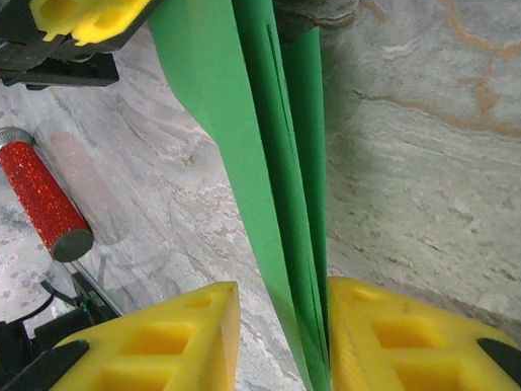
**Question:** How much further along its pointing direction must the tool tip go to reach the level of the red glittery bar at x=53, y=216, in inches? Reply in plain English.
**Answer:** The along-axis distance from the fingertips to the red glittery bar at x=53, y=216 works out to 9.7 in.

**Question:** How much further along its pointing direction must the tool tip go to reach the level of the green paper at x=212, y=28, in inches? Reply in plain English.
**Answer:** The along-axis distance from the fingertips to the green paper at x=212, y=28 works out to 1.7 in.

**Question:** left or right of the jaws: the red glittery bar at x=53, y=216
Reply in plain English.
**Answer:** The red glittery bar at x=53, y=216 is positioned to the gripper's left.

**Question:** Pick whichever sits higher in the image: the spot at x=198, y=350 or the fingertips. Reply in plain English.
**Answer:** The fingertips are higher in the image.

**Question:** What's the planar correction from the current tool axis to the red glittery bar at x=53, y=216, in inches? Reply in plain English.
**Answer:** Aligning the claw with the red glittery bar at x=53, y=216 in the gripper's frame takes 8.6 in to the left and 5.8 in down.

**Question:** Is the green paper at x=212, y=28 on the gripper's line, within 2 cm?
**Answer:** no

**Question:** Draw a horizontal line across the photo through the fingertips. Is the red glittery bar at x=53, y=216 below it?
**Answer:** No.

